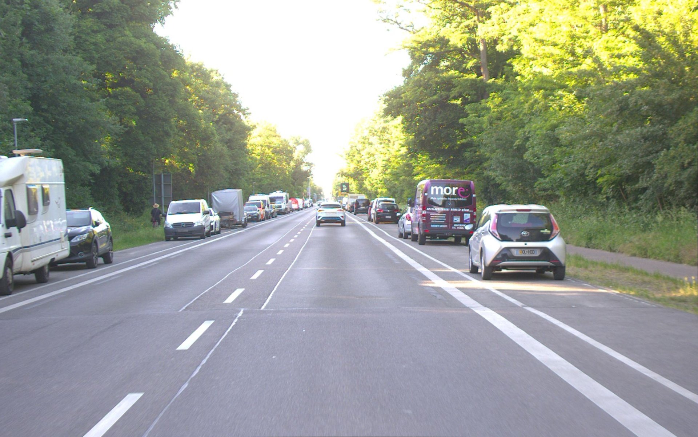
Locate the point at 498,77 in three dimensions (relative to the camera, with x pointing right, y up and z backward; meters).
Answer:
(9.39, 8.35, -76.79)

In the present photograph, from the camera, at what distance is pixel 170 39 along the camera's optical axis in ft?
253

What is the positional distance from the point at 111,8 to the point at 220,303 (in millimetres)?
56766

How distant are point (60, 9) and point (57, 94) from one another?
15.0ft

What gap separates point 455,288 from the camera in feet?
70.6

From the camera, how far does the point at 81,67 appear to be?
213ft

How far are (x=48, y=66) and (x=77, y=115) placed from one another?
289 centimetres

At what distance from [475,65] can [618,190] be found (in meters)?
36.6

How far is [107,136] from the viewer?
64570 mm

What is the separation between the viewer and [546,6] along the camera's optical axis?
54.3 m

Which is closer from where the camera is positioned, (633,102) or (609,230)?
(633,102)

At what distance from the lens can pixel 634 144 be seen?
36.8 metres

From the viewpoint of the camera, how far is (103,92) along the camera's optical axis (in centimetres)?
7174

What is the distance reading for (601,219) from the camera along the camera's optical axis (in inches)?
1830

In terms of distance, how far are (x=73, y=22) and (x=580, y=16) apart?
28373mm

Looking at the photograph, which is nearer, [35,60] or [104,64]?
[35,60]

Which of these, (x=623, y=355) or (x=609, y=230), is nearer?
(x=623, y=355)

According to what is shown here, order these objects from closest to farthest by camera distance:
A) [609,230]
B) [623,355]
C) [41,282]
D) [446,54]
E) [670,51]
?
1. [623,355]
2. [41,282]
3. [670,51]
4. [609,230]
5. [446,54]

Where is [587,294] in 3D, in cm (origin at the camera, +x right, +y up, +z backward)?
(395, -131, -2043)

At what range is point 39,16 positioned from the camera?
60.6 metres

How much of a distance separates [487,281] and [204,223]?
35.6 meters

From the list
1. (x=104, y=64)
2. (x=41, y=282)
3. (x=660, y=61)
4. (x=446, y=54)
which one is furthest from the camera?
(x=446, y=54)

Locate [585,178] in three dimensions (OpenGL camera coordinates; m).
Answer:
(8.58, 1.27, -44.73)
